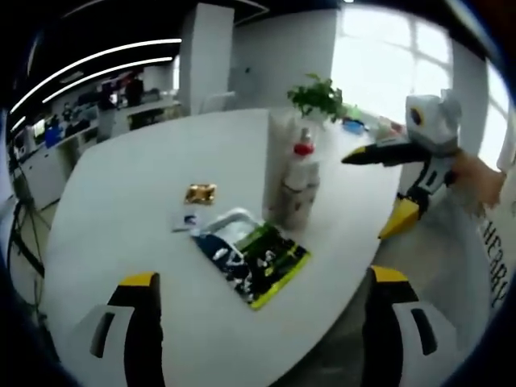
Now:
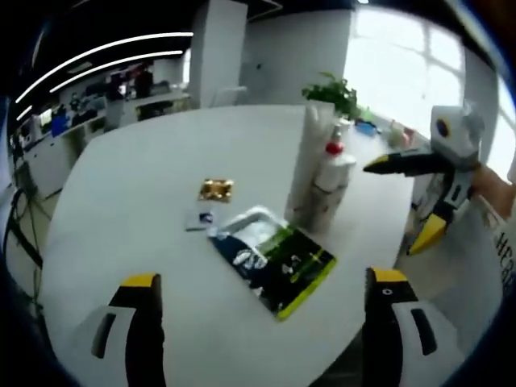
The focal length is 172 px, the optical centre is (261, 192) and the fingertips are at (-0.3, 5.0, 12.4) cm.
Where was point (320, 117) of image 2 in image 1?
[284, 121]
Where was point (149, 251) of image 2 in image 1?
[140, 252]
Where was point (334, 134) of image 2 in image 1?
[303, 136]
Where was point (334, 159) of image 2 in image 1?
[303, 159]
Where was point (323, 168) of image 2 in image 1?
[292, 169]
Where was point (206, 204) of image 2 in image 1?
[190, 207]
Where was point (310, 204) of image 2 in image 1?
[281, 203]
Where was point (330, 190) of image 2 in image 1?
[299, 189]
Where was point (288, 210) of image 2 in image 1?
[264, 210]
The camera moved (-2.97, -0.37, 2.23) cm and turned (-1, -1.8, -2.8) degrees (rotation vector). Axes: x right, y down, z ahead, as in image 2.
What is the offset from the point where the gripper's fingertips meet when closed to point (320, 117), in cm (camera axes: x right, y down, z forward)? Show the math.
Match in image 1: (284, 121)
Lens distortion: too large to triangulate
Estimated depth ≈ 17.9 cm
Right of the camera ≈ 6.9 cm
Down from the camera ≈ -8.8 cm
From the fingertips = (right, down, depth) - fingertips = (6.9, -8.8, 17.9) - (-0.3, 5.0, 12.4) = (7.2, -13.8, 5.5) cm
Would closing now pinch that exact spot? no
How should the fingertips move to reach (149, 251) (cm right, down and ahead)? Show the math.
Match in image 1: (140, 252)
Lens distortion: too large to triangulate
Estimated depth ≈ 19.4 cm
Right of the camera ≈ -15.9 cm
Down from the camera ≈ 8.4 cm
From the fingertips = (right, down, depth) - fingertips = (-15.9, 8.4, 19.4) - (-0.3, 5.0, 12.4) = (-15.6, 3.4, 7.0) cm
Would closing now pinch that exact spot? no
